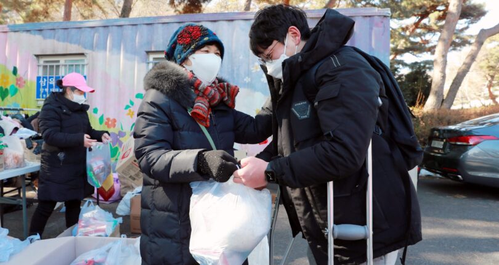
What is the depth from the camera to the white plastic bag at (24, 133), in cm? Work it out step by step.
Edges: (13, 134), (37, 133)
True size parallel to the image plane ~ 25.6 cm
Size in pixels = sqrt((37 - 13)**2 + (134 - 133)**2) = 24 px
Focal length ~ 350 px
Depth = focal length * true size / size in pixels = 350 * 25.6 / 24 = 373.3 cm
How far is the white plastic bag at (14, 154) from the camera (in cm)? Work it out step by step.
Edges: (12, 134), (15, 168)
True size parallel to the image plane ~ 32.5 cm
Size in pixels = sqrt((15 - 12)**2 + (168 - 134)**2) = 34 px
Depth = focal length * true size / size in pixels = 350 * 32.5 / 34 = 334.6 cm
